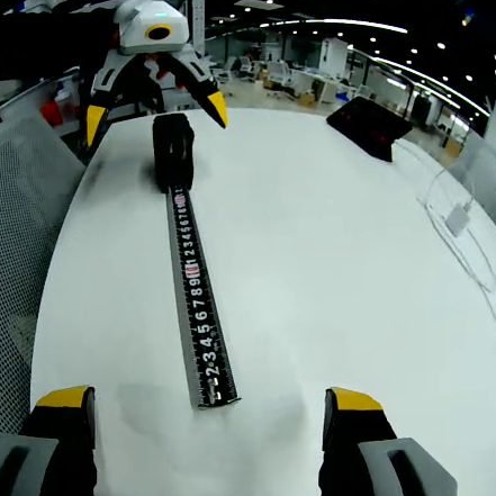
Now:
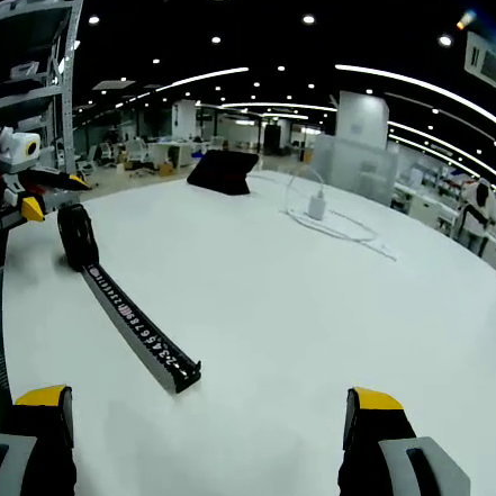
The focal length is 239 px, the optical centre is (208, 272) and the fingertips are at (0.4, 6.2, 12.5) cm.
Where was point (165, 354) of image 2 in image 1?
[210, 359]
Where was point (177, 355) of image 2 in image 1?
[221, 368]
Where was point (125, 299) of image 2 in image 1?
[198, 254]
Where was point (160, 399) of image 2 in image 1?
[180, 407]
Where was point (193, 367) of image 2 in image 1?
[232, 394]
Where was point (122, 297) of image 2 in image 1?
[196, 248]
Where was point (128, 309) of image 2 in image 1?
[197, 271]
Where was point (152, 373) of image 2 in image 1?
[186, 373]
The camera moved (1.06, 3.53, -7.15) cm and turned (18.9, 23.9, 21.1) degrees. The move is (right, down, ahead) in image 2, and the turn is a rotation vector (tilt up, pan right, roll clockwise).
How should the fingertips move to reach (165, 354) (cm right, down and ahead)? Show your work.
In image 1: (210, 359)
Lens distortion: small
With the camera's turn undone = (210, 359) rotated by (-18.9, -23.9, -21.1) degrees = (155, 486)
Parallax in y = 486 - 354 = 132 px
Pixels from centre = 486 - 272 = 214 px
Depth = (focal length · move down - pixels from centre · move ahead) / parallax = (239 · 3.53 - 214 · (-7.15)) / 132 = (843.67 - (-1530.1)) / 132 = 2373.77 / 132 = 18.0 cm
Right of the camera ≈ -3.4 cm
Down from the camera ≈ 6.6 cm
Offset = (right, down, depth) - fingertips = (-3.4, 6.6, 18.0) - (0.4, 6.2, 12.5) = (-3.8, 0.4, 5.5) cm
Would closing now pinch that exact spot? no
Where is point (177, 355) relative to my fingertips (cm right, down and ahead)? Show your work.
In image 1: (221, 368)
Lens distortion: small
With the camera's turn undone = (221, 368) rotated by (-18.9, -23.9, -21.1) degrees = (172, 489)
Parallax in y = 489 - 355 = 134 px
Pixels from centre = 489 - 272 = 217 px
Depth = (focal length · move down - pixels from centre · move ahead) / parallax = (239 · 3.53 - 217 · (-7.15)) / 134 = (843.67 - (-1551.55)) / 134 = 2395.22 / 134 = 17.9 cm
Right of the camera ≈ -2.5 cm
Down from the camera ≈ 6.6 cm
Offset = (right, down, depth) - fingertips = (-2.5, 6.6, 17.9) - (0.4, 6.2, 12.5) = (-2.9, 0.4, 5.4) cm
Would closing now pinch that exact spot? no
